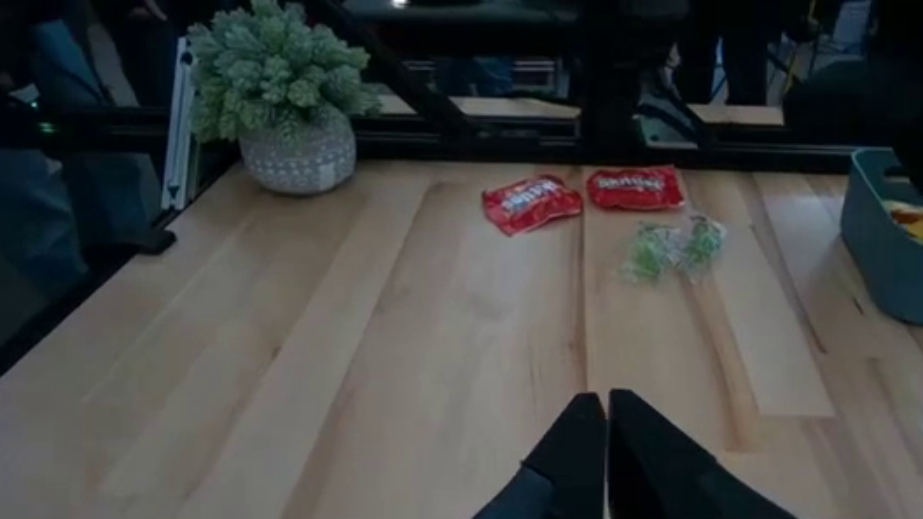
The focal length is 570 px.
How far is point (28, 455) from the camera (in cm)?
27.8
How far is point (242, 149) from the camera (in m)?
0.459
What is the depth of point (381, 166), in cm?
54.0
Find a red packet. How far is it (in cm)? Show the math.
Position in the image: (535, 200)
Opposite edges: (488, 216), (575, 191)
Span in the image = √((575 - 488)² + (216 - 191)²) = 91 px
Physical span ≈ 7.8 cm
Distance = focal length × physical span / span in the image = 570 × 7.8 / 91 = 48.9 cm
